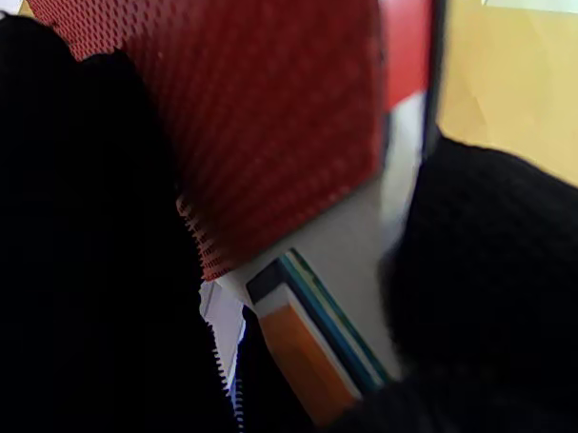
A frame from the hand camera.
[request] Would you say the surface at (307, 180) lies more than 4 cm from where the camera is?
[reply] Yes.
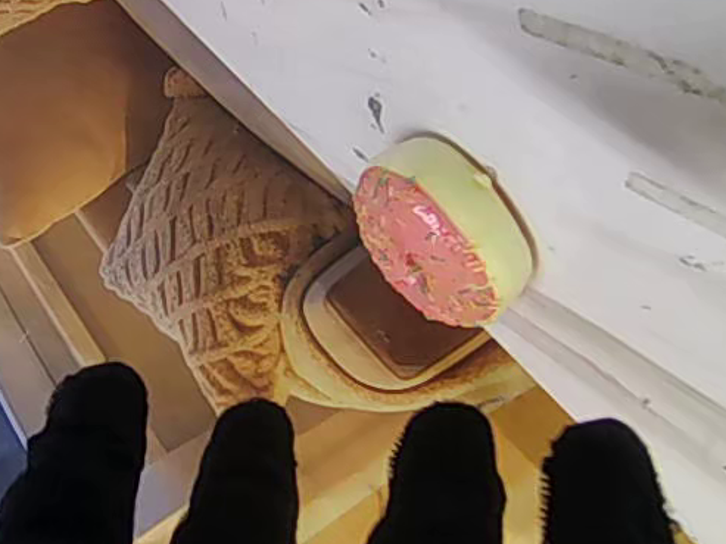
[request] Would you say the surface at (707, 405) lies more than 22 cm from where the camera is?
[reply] Yes.
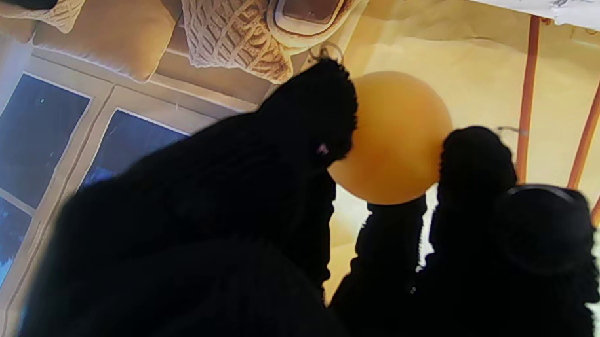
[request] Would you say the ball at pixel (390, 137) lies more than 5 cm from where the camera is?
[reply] Yes.
